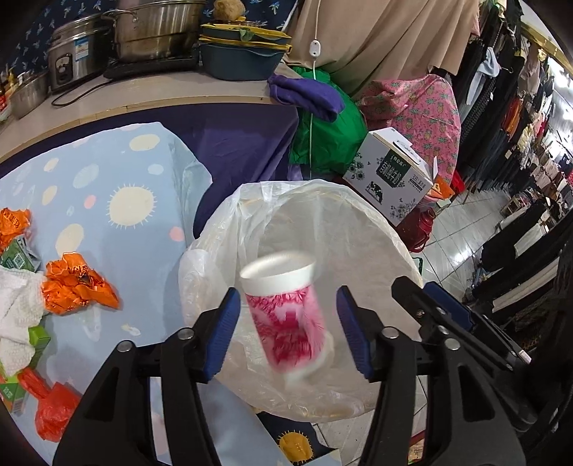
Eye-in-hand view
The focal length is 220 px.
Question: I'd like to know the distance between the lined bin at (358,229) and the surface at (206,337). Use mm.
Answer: About 251 mm.

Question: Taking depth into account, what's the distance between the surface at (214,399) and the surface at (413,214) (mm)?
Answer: About 906 mm.

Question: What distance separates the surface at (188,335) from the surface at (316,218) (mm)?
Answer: About 229 mm.

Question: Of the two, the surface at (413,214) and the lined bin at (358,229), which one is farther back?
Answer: The surface at (413,214).

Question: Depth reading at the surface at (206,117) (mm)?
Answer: About 472 mm.

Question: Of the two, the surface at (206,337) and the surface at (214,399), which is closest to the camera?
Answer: The surface at (206,337).

